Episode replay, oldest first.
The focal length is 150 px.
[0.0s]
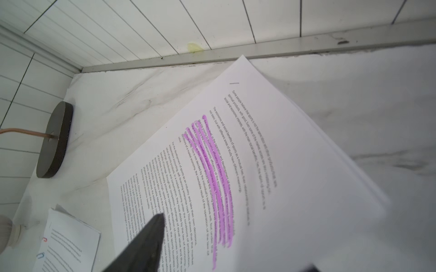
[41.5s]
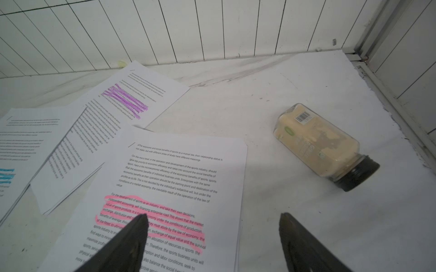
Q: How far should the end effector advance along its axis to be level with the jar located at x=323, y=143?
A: 9.0 cm
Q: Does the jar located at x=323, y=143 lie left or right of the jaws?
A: right
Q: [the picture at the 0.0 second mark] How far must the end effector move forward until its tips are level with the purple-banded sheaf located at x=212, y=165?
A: 8.7 cm
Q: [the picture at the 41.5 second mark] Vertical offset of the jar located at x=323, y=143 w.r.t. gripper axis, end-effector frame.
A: 0.2 cm up
